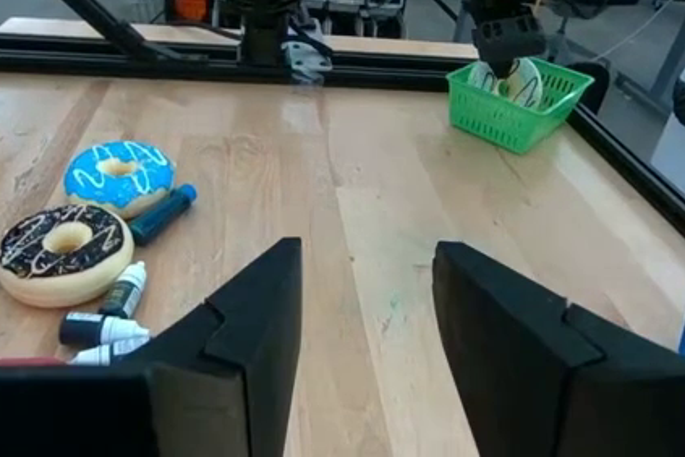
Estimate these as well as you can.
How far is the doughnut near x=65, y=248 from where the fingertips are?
About 0.289m.
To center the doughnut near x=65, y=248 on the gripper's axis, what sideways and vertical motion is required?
Left: 0.173m / down: 0.112m.
